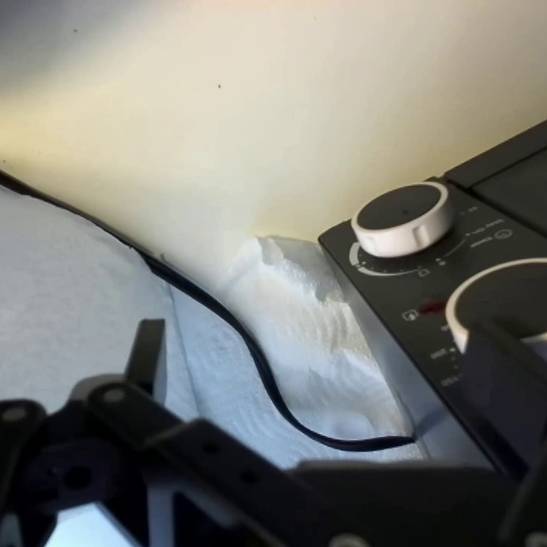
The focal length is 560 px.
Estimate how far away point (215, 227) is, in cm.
31.1
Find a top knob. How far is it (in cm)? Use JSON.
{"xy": [403, 221], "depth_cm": 22.9}
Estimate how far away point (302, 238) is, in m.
0.316
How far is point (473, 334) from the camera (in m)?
0.155
